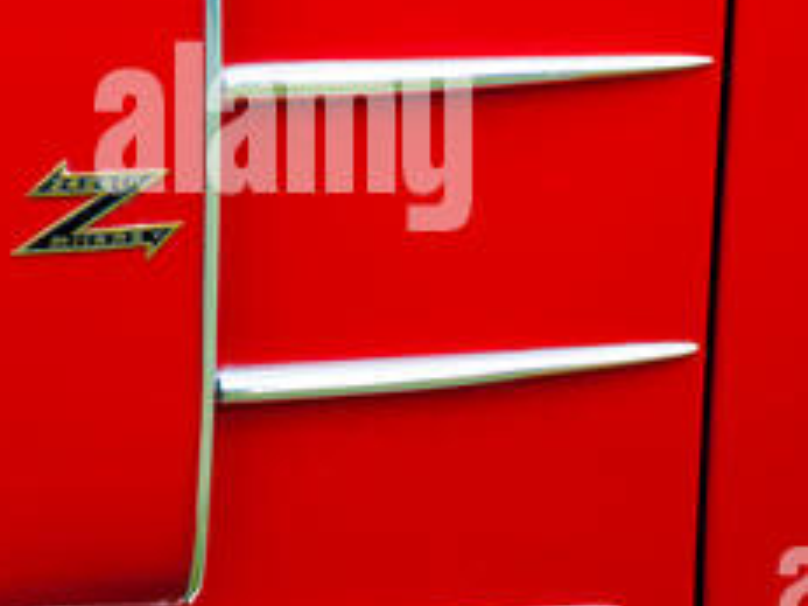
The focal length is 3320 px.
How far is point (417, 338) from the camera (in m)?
1.490
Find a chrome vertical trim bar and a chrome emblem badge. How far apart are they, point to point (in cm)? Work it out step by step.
Chrome vertical trim bar: at (208, 204), depth ≈ 143.9 cm
Chrome emblem badge: at (96, 211), depth ≈ 142.9 cm
Difference in the image plane ≈ 4.8 cm
Depth difference = 143.9 - 142.9 = 1.0 cm
Total distance = √(difference in the image plane² + depth difference²) = √(4.8² + 1.0²) = 4.9 cm
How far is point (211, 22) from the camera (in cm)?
142.4
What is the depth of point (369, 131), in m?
1.471
